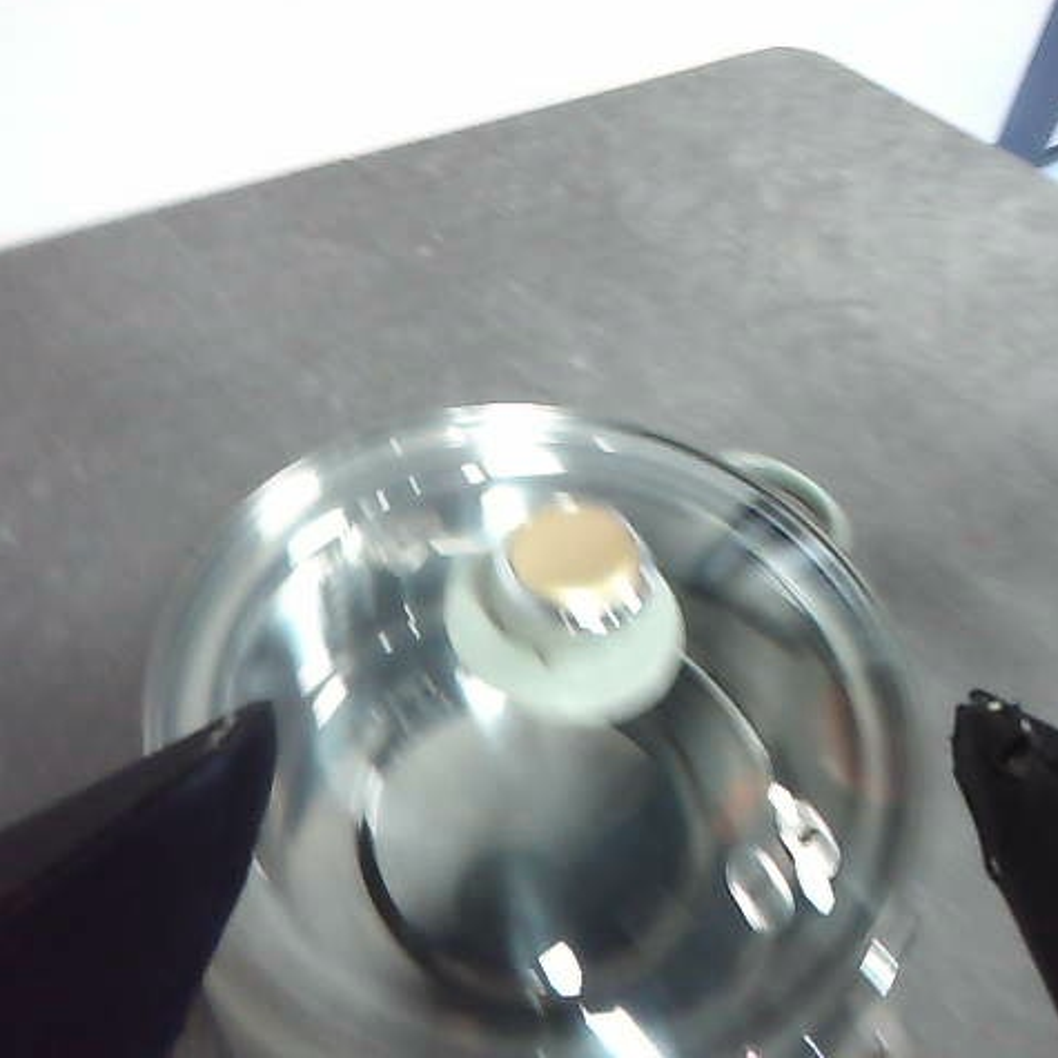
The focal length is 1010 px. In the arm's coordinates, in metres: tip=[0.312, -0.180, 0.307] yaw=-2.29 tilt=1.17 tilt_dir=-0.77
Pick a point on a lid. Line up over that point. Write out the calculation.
Lid: pixel (586, 814)
Spot straight below the gripper: below the image
Error right in the image ~ 0.018 m
Error up in the image ~ 0.142 m
Image right, in the arm's axes = (cos(yaw), sin(yaw)) = (cos(-2.29), sin(-2.29)) = (-0.659, -0.752)
Image up, in the arm's axes = (-sin(yaw), cos(yaw)) = (0.752, -0.659)
Move = error right * image right + error up * image up = 0.018 * (-0.659, -0.752) + 0.142 * (0.752, -0.659) = (0.095, -0.107) m
Goal = tip + move = (0.312, -0.180) + (0.095, -0.107) = (0.407, -0.287) m
Length of the move = sqrt(0.095**2 + (-0.107)**2) = 0.143 m
Lined up before the move (within 0.02 m)? 0.143 >= 0.02, so no
